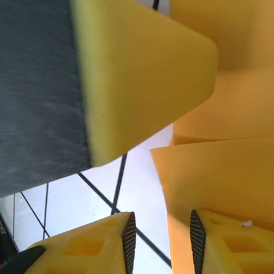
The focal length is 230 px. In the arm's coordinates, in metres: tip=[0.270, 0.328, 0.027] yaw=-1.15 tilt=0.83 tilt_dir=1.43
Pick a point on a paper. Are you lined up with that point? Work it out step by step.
Paper: pixel (261, 165)
Where the gripper would land if lowered straight down: (181, 214)
Gap right in the image ≈ 0.036 m
Gap up in the image ≈ 0.026 m
Image right, in the arm's axes = (cos(yaw), sin(yaw)) = (cos(-1.15), sin(-1.15)) = (0.408, -0.913)
Image up, in the arm's axes = (-sin(yaw), cos(yaw)) = (0.913, 0.408)
Move = gap right * image right + gap up * image up = 0.036 * (0.408, -0.913) + 0.026 * (0.913, 0.408) = (0.038, -0.022) m
Goal = tip + move = (0.270, 0.328) + (0.038, -0.022) = (0.308, 0.306) m
Length of the move = sqrt(0.038^2 + (-0.022)^2) = 0.044 m
Lined up (within 0.02 m)? 0.044 >= 0.02, so no
